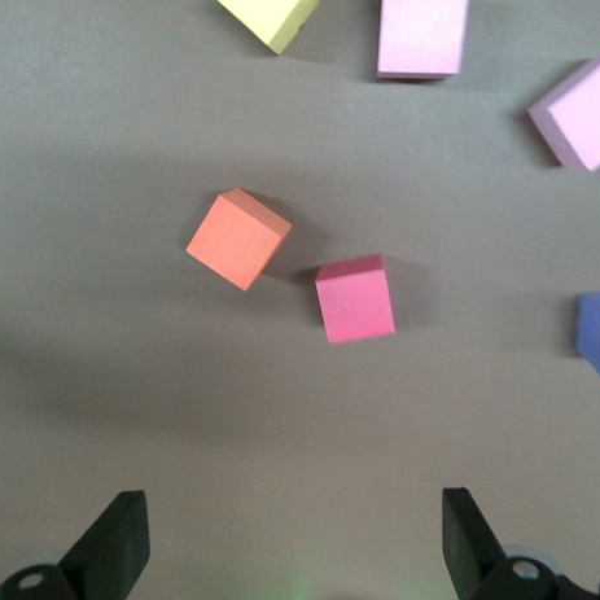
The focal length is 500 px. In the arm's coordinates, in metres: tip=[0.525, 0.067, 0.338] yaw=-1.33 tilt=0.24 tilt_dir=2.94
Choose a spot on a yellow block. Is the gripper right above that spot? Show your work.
Yellow block: pixel (276, 20)
Going straight down, the gripper lands at: (348, 272)
Gap right in the image ≈ -0.052 m
Gap up in the image ≈ 0.192 m
Image right, in the arm's axes = (cos(yaw), sin(yaw)) = (cos(-1.33), sin(-1.33)) = (0.238, -0.971)
Image up, in the arm's axes = (-sin(yaw), cos(yaw)) = (0.971, 0.238)
Move = gap right × image right + gap up × image up = -0.052 × (0.238, -0.971) + 0.192 × (0.971, 0.238) = (0.174, 0.096) m
Goal = tip + move = (0.525, 0.067) + (0.174, 0.096) = (0.699, 0.163) m
Distance to move = √(0.174² + 0.096²) = 0.199 m
Lined up (within 0.02 m)? 0.199 ≥ 0.02, so no
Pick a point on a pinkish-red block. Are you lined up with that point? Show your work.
Pinkish-red block: pixel (354, 292)
Going straight down, the gripper lands at: (348, 272)
Gap right in the image ≈ 0.006 m
Gap up in the image ≈ -0.015 m
Image right, in the arm's axes = (cos(yaw), sin(yaw)) = (cos(-1.33), sin(-1.33)) = (0.238, -0.971)
Image up, in the arm's axes = (-sin(yaw), cos(yaw)) = (0.971, 0.238)
Move = gap right × image right + gap up × image up = 0.006 × (0.238, -0.971) + (-0.015) × (0.971, 0.238) = (-0.013, -0.009) m
Goal = tip + move = (0.525, 0.067) + (-0.013, -0.009) = (0.512, 0.058) m
Distance to move = √((-0.013)² + (-0.009)²) = 0.016 m
Lined up (within 0.02 m)? 0.016 < 0.02, so yes
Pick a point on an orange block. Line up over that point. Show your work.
Orange block: pixel (239, 236)
Going straight down, the gripper lands at: (348, 272)
Gap right in the image ≈ -0.092 m
Gap up in the image ≈ 0.033 m
Image right, in the arm's axes = (cos(yaw), sin(yaw)) = (cos(-1.33), sin(-1.33)) = (0.238, -0.971)
Image up, in the arm's axes = (-sin(yaw), cos(yaw)) = (0.971, 0.238)
Move = gap right × image right + gap up × image up = -0.092 × (0.238, -0.971) + 0.033 × (0.971, 0.238) = (0.010, 0.097) m
Goal = tip + move = (0.525, 0.067) + (0.010, 0.097) = (0.535, 0.164) m
Distance to move = √(0.010² + 0.097²) = 0.098 m
Lined up already (within 0.02 m)? 0.098 ≥ 0.02, so no
